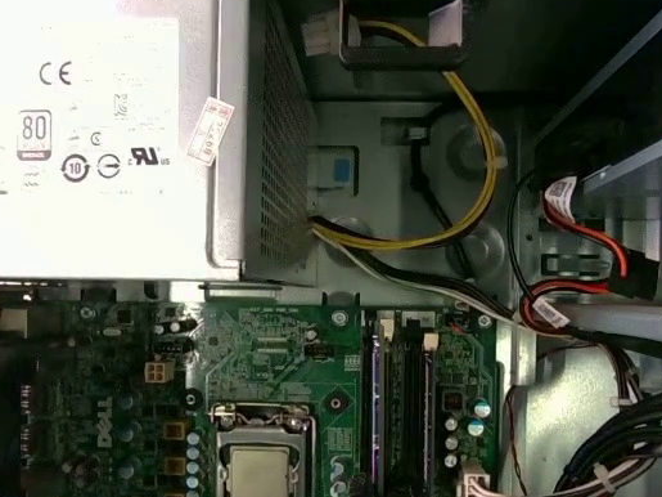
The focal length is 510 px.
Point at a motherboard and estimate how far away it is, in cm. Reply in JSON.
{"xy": [188, 428], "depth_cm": 25.9}
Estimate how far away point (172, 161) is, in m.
0.119
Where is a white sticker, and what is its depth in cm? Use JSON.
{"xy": [216, 112], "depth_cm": 11.8}
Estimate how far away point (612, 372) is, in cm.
26.8
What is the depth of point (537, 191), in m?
0.256
